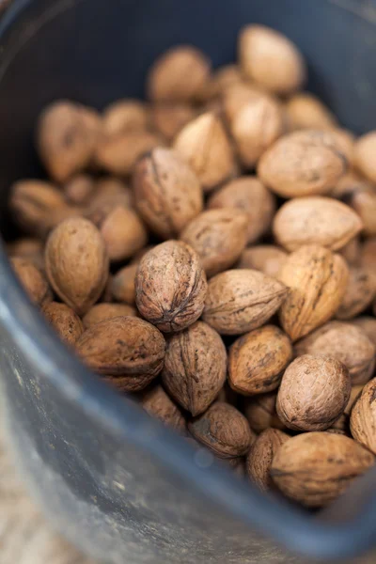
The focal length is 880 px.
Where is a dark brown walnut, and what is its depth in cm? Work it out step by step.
Position in the image: (318, 467)
Edges: (272, 477), (372, 455)
Size in pixels = √((372 − 272)² + (477 − 455)²) = 102 px
True size ≈ 4.1 cm
Depth = focal length × true size / size in pixels = 880 × 4.1 / 102 = 35.4 cm
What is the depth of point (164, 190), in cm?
46.0
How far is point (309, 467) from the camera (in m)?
0.348
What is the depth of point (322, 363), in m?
0.396
